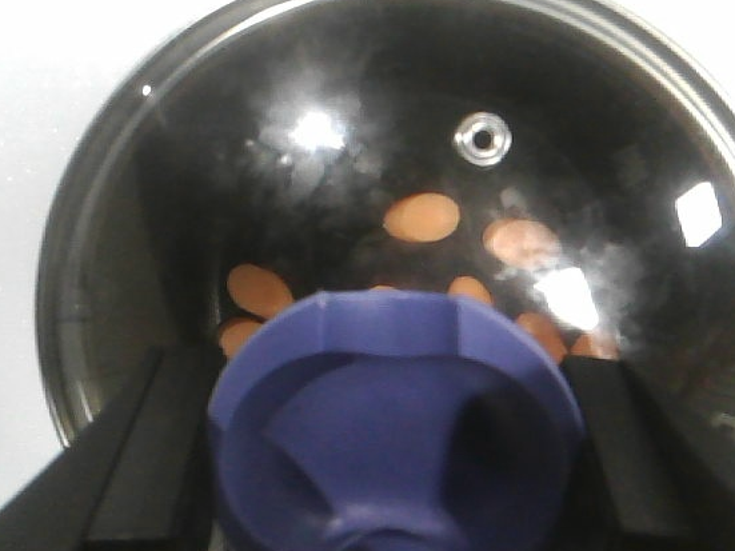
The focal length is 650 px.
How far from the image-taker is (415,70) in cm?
15.7

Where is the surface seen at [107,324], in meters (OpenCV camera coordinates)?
(-0.065, 0.012, 0.169)

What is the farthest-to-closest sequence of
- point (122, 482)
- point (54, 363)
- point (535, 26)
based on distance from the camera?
1. point (54, 363)
2. point (535, 26)
3. point (122, 482)

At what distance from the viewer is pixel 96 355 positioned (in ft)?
0.55

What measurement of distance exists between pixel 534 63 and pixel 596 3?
18 mm

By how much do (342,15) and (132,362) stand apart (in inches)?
4.10

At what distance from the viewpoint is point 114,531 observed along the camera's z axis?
76 millimetres

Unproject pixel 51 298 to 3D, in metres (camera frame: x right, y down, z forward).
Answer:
(-0.074, 0.005, 0.157)

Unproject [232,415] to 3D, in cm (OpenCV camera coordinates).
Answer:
(-1.8, 1.9, 8.9)

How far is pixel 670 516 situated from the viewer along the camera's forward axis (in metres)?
0.08

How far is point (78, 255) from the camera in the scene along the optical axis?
15.8cm

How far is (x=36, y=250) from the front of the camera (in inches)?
10.26

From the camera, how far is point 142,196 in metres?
0.17

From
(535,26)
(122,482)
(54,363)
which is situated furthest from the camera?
(54,363)

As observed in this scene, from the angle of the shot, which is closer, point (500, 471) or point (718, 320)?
point (500, 471)

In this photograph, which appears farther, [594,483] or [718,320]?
[718,320]

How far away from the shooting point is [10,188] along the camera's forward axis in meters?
0.26

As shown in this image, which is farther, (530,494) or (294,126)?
(294,126)

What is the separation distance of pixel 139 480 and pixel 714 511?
69 mm

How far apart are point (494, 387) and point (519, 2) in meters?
0.09

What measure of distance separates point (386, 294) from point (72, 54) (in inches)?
8.38

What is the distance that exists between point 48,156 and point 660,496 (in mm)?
244

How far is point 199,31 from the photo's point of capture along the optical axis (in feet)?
0.48
